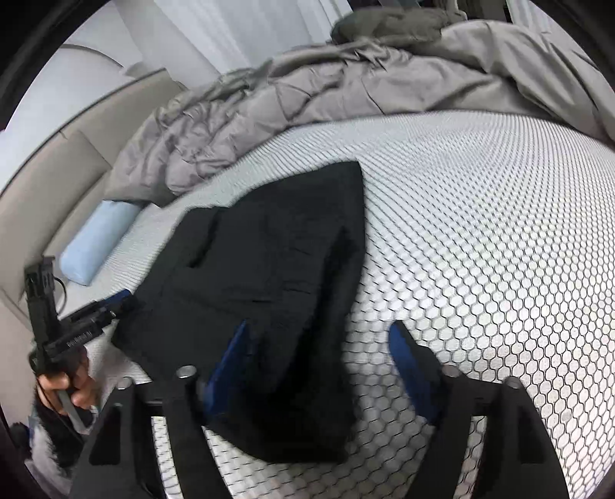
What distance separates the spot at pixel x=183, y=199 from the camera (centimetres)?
About 55.3 centimetres from the camera.
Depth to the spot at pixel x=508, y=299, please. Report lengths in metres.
I'd say 0.122 metres.
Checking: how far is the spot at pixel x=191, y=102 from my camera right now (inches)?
Roughly 26.8 inches.
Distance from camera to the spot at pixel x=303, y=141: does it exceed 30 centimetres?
Yes.
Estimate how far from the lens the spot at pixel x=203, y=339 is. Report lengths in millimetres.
Approximately 177 millimetres.
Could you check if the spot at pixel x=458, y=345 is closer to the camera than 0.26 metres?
Yes.
